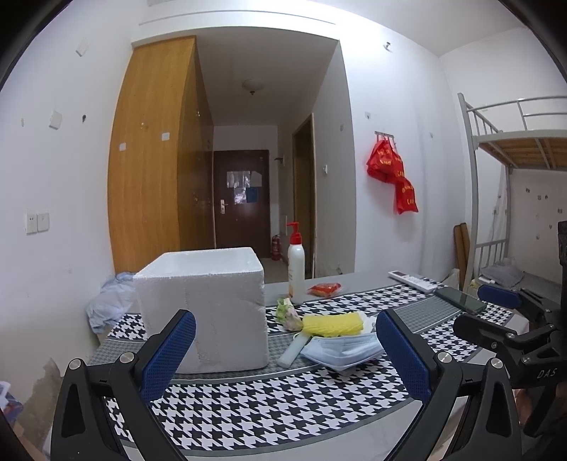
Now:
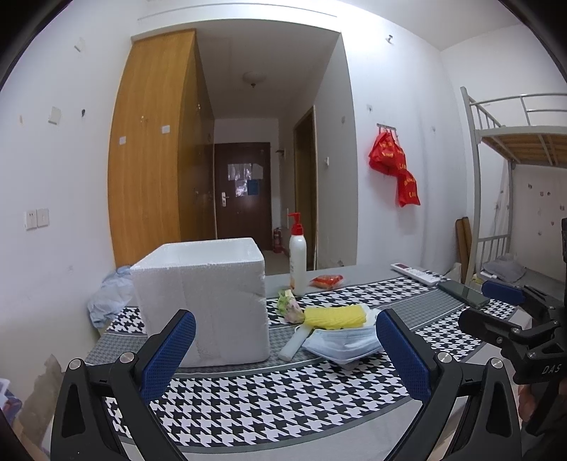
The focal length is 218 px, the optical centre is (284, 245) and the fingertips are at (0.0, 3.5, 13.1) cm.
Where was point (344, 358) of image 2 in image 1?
[342, 365]
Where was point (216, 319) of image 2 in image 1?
[216, 326]
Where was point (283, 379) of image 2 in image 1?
[282, 385]
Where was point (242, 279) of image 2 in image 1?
[242, 288]
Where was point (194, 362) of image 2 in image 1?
[195, 368]
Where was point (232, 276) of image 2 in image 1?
[232, 284]
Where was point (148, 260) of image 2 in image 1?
[150, 269]
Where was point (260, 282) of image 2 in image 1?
[259, 291]
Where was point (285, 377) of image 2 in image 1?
[284, 383]
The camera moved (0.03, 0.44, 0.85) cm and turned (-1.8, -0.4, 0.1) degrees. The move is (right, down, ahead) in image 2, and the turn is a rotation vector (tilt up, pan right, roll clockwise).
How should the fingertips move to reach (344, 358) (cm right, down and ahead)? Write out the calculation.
Match in image 1: (342, 365)
Lens distortion: too large to triangulate
Depth by eye ≈ 25.2 cm
Right of the camera ≈ 7.9 cm
Down from the camera ≈ 14.8 cm
Offset = (right, down, depth) - fingertips = (7.9, 14.8, 25.2) - (0.0, 3.5, 13.1) = (7.9, 11.3, 12.1) cm
Would the fingertips close on that exact spot? no
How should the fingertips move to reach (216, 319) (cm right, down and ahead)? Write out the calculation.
Match in image 1: (216, 326)
Lens distortion: small
With the camera's turn undone = (216, 326) rotated by (1.8, 0.4, -0.1) degrees = (219, 318)
Parallax in x = 219 - 216 = 3 px, too small to triangulate
Depth by eye ≈ 26.2 cm
Right of the camera ≈ -8.9 cm
Down from the camera ≈ 9.6 cm
Offset = (right, down, depth) - fingertips = (-8.9, 9.6, 26.2) - (0.0, 3.5, 13.1) = (-8.9, 6.1, 13.1) cm
Would the fingertips close on that exact spot? no
